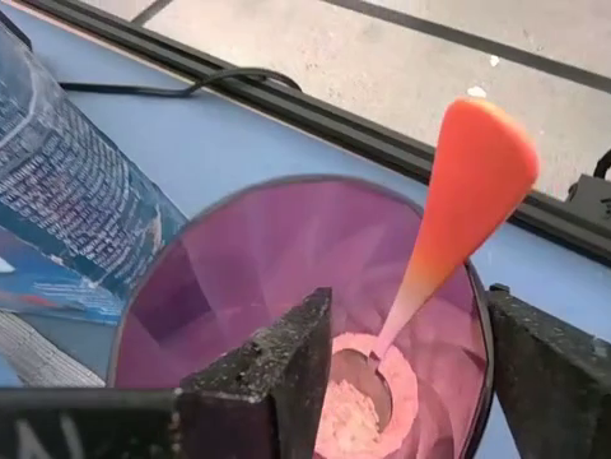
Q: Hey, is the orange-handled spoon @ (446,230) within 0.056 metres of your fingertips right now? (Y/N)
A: Y
